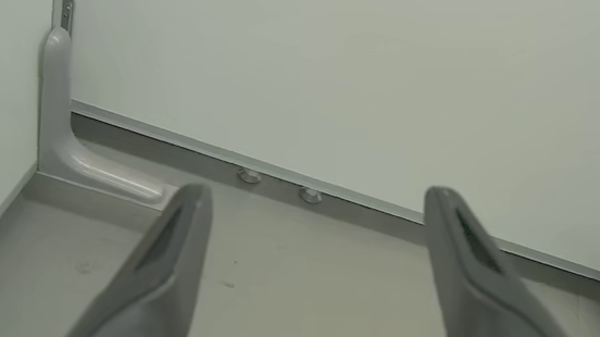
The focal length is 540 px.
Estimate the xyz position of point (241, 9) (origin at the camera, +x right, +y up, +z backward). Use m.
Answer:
(-0.067, 0.190, -0.634)

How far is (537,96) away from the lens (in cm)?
67.8

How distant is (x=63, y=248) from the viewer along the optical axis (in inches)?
25.56

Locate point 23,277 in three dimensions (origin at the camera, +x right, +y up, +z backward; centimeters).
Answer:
(-31.3, -12.4, -60.3)

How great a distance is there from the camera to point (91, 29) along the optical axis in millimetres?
663

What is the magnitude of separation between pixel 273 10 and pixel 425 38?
18.5cm

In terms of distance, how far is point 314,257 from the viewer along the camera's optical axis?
785 mm

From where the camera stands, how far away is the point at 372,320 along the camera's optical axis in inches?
28.81

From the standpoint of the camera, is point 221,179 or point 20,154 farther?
point 221,179

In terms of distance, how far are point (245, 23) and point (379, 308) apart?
1.405 feet

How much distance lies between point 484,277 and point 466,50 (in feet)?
2.007

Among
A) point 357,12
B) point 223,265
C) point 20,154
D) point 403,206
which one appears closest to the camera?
point 20,154

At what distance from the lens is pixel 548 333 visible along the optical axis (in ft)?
0.243

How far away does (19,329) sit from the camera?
55.7cm

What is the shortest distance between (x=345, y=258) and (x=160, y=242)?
0.728 meters

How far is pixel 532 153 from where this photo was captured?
0.734 metres

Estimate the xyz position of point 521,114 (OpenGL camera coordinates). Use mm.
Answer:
(293, 72, -698)

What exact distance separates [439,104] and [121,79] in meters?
0.419

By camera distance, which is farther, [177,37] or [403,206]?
[403,206]

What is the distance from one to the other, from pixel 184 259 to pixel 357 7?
22.78 inches

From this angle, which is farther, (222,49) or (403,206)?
(403,206)

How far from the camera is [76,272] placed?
24.78 inches

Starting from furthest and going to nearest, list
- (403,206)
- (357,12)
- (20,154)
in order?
(403,206), (357,12), (20,154)
